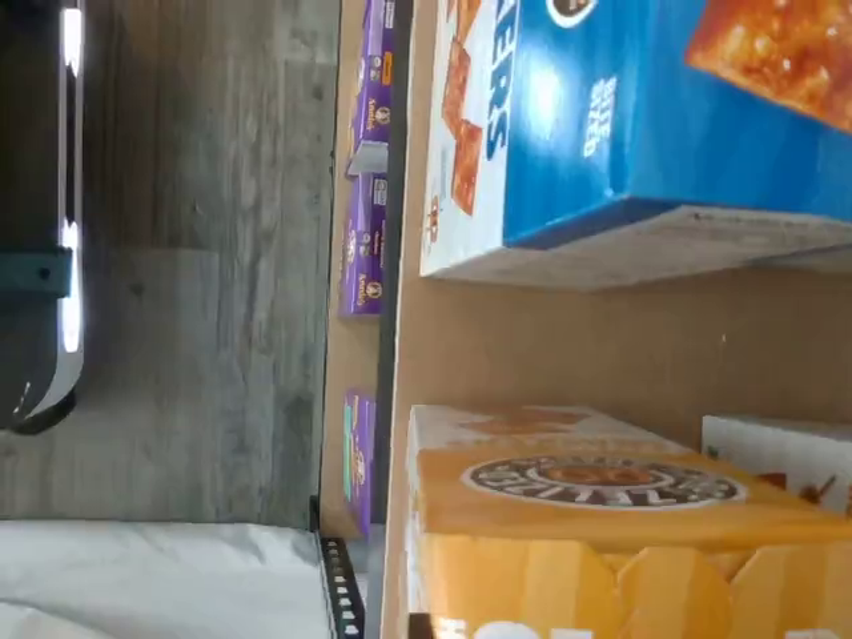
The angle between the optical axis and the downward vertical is 12°.
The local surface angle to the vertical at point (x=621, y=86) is 3°.
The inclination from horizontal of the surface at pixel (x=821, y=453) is 86°.
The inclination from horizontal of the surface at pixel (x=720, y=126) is 14°.
